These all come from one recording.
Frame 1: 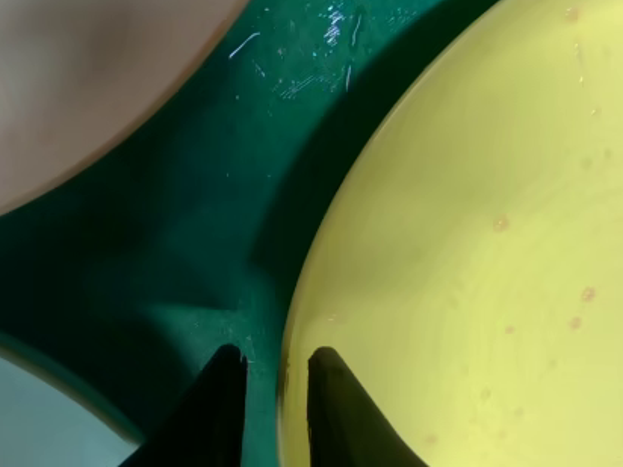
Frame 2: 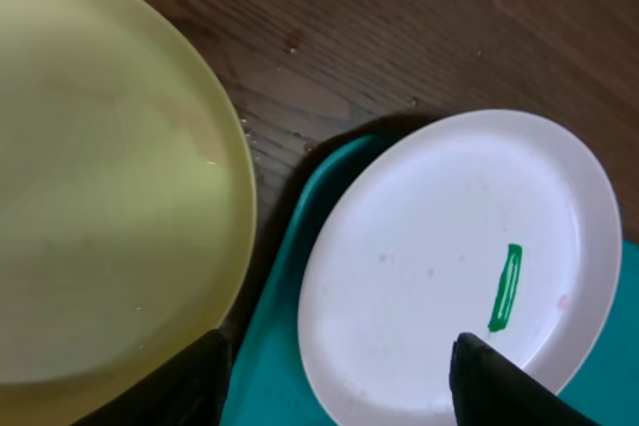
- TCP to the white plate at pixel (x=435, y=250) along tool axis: 0.12 meters
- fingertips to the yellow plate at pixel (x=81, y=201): left: 0.11 meters, then up: 0.00 meters, then forward: 0.08 meters
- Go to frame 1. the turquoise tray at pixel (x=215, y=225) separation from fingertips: 0.03 meters
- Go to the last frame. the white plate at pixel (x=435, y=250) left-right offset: right: 0.05 meters
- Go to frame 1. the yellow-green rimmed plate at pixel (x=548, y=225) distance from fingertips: 0.07 meters
